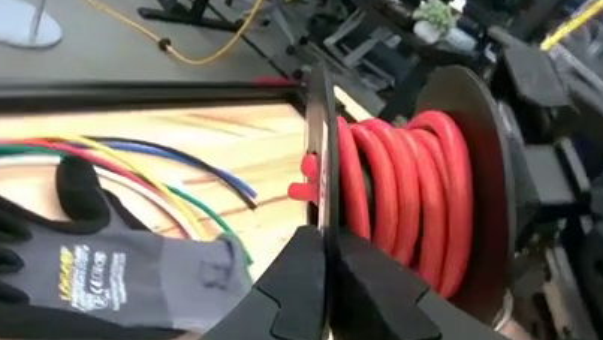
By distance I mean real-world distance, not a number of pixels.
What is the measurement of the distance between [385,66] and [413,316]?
3.140m

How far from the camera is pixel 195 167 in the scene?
1.463 feet

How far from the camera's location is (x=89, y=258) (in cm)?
29.2

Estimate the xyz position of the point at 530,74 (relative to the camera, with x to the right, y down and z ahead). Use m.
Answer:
(0.083, -0.035, 0.181)

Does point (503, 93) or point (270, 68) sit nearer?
point (503, 93)

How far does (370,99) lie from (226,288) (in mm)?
2796

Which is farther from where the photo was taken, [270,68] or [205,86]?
[270,68]

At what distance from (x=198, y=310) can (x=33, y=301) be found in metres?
0.097

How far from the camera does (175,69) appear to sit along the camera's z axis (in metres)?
2.516

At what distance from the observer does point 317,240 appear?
0.093 meters

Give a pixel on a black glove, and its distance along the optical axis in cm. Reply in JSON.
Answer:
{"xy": [9, 264], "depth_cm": 25.6}

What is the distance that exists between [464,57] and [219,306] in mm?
2037

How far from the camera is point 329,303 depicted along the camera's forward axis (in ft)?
0.281

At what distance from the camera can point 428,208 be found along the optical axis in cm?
11.6

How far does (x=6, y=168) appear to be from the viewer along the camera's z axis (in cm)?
32.2

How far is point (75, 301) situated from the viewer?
269 millimetres

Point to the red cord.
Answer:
(401, 211)

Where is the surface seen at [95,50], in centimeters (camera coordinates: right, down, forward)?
(-97.7, -56.6, 221.2)

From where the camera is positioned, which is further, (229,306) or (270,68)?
(270,68)
